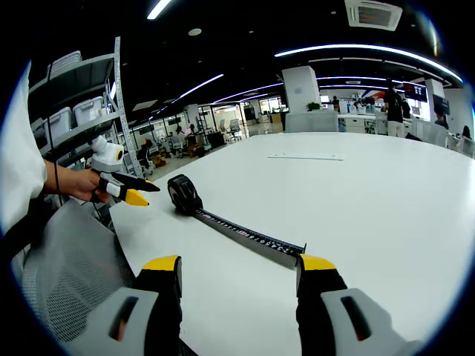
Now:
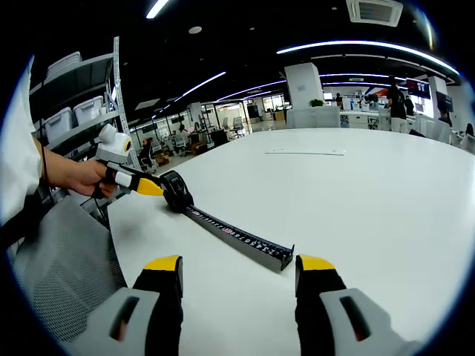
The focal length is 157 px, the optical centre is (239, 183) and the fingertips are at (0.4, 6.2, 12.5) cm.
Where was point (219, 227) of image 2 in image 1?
[232, 229]
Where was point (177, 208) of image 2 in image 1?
[186, 211]
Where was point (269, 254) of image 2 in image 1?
[283, 252]
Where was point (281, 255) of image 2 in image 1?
[295, 253]
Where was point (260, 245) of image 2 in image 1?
[275, 245]
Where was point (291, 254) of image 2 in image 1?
[303, 252]
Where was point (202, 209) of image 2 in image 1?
[212, 212]
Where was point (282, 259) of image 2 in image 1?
[297, 257]
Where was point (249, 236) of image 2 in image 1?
[263, 237]
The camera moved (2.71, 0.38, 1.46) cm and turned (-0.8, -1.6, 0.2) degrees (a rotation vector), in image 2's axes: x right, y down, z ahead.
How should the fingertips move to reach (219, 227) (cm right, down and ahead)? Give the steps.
Same point in image 1: (232, 229)
Lens distortion: small
Without the rotation = (232, 229) rotated by (0.8, 1.6, -0.2) degrees = (237, 227)
Disparity in x = 237 - 219 = 18 px
Pixels from centre = 237 - 239 = -2 px
Depth = (focal length × move right - pixels from centre × move ahead) / disparity = (157 × 2.71 - (-2) × 1.46) / 18 = (425.47 - (-2.92)) / 18 = 428.39 / 18 = 23.8 cm
Right of the camera ≈ -3.2 cm
Down from the camera ≈ 6.8 cm
Offset = (right, down, depth) - fingertips = (-3.2, 6.8, 23.8) - (0.4, 6.2, 12.5) = (-3.6, 0.6, 11.3) cm
Between the fingers? no
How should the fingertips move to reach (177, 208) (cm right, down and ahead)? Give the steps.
Same point in image 1: (186, 211)
Lens distortion: too large to triangulate
Depth by eye ≈ 32.4 cm
Right of the camera ≈ -13.7 cm
Down from the camera ≈ 5.4 cm
Offset = (right, down, depth) - fingertips = (-13.7, 5.4, 32.4) - (0.4, 6.2, 12.5) = (-14.1, -0.8, 19.9) cm
Between the fingers? no
